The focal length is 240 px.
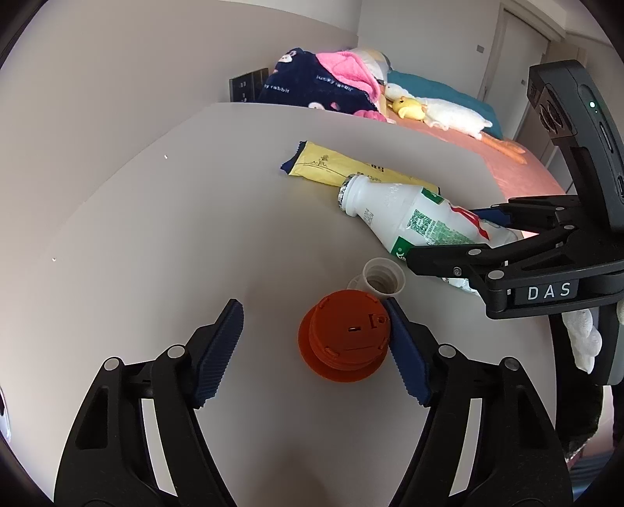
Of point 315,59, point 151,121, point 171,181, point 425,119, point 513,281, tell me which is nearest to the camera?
point 513,281

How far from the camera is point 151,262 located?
0.477 ft

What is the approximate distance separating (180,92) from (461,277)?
1.366ft

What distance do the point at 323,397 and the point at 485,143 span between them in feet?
5.744

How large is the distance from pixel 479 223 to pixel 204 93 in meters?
0.441

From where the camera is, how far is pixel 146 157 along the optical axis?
0.780 ft

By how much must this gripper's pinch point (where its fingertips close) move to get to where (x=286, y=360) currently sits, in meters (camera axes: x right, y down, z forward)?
(-0.014, 0.024, -0.014)

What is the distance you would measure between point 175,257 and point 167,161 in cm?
15.2

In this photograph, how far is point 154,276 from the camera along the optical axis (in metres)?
0.139

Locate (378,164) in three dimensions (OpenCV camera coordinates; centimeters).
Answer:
(7.1, -9.2, 24.5)

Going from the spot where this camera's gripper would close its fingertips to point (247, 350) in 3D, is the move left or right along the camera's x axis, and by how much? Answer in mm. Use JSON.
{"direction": "left", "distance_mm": 35}

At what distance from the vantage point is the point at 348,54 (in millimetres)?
426

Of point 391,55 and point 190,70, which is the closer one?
point 190,70

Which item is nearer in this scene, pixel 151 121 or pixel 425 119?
pixel 151 121

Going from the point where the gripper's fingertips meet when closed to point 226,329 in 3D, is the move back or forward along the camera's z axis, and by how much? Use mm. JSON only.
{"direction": "back", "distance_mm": 42}

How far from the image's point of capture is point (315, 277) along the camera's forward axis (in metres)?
0.151

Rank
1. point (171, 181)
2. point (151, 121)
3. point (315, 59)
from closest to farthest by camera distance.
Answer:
1. point (171, 181)
2. point (151, 121)
3. point (315, 59)

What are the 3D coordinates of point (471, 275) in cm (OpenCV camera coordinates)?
(7.8, 1.4, 10.1)

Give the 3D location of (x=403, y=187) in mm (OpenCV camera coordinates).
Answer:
(61, -42, 154)

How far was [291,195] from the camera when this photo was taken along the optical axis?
0.199 metres

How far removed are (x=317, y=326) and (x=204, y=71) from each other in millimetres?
435

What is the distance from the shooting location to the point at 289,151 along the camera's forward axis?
0.814 feet

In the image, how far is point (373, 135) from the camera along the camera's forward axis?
29.6cm

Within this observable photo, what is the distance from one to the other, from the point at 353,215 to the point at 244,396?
14.2 cm

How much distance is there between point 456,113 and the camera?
1.153 m

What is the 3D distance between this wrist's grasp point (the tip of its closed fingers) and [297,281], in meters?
0.025

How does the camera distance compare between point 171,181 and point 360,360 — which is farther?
point 171,181
